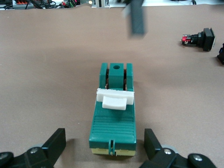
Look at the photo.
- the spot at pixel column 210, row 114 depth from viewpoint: 174 mm.
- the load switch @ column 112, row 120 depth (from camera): 134 mm.
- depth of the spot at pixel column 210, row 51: 295 mm.
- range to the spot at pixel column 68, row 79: 235 mm.
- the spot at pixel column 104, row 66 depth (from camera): 173 mm.
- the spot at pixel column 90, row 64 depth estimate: 267 mm.
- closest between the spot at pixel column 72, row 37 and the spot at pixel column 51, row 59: The spot at pixel column 51, row 59.
